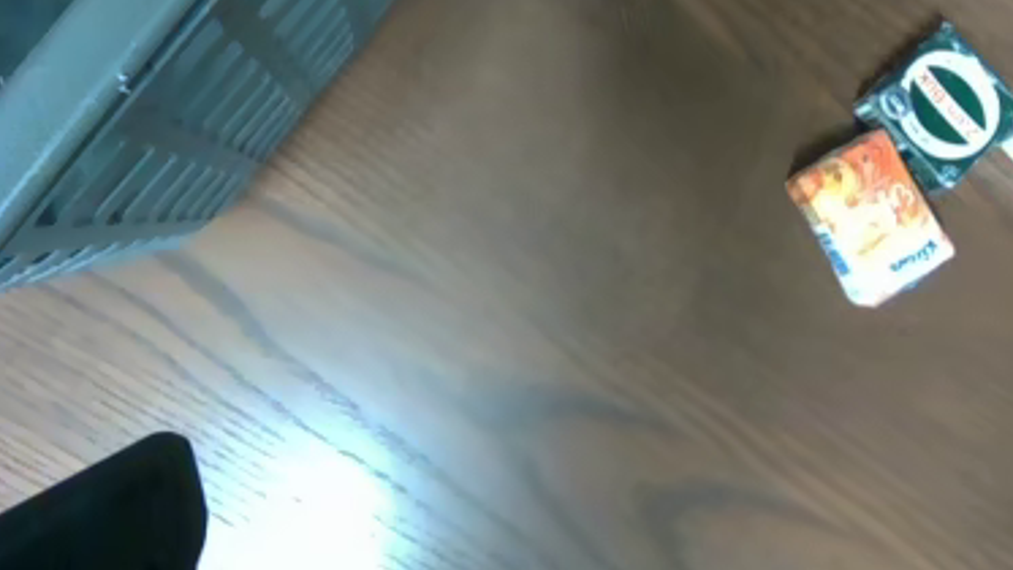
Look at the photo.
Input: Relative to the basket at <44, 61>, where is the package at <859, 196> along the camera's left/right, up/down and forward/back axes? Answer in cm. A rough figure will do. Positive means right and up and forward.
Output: [+23, -3, +26]
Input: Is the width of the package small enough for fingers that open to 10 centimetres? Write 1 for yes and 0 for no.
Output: 1
